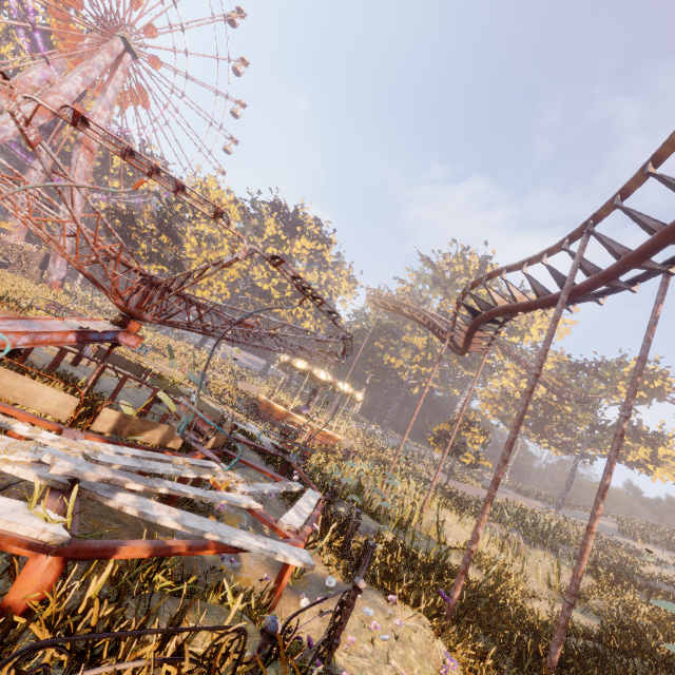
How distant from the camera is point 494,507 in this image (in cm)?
2525

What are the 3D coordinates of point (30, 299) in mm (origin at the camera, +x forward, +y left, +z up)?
(27891, 25407, 3181)

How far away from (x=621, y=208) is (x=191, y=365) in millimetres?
41226

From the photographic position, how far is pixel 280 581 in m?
4.69

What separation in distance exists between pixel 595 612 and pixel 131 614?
1669cm

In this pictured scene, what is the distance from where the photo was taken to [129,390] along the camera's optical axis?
13.0m

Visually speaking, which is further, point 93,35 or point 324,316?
point 324,316

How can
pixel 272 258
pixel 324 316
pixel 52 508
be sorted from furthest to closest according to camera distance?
pixel 324 316 > pixel 272 258 > pixel 52 508

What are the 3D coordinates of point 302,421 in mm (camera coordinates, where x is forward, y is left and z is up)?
(24594, 2575, -6110)

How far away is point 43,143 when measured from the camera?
152 inches

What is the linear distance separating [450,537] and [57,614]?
15.3 m

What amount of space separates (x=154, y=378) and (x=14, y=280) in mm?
33064

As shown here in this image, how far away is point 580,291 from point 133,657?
11117 millimetres

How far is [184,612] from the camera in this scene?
2639 millimetres

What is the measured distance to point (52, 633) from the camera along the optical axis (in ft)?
7.66

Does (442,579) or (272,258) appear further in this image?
(442,579)

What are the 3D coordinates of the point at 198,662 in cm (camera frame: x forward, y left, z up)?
(243, 100, -234)

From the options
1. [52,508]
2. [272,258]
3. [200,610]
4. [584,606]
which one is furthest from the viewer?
[584,606]

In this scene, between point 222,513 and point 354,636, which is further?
point 222,513

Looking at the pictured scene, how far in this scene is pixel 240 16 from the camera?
4781 cm

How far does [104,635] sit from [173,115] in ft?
186

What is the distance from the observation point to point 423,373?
67688 millimetres

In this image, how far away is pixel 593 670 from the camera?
632 cm
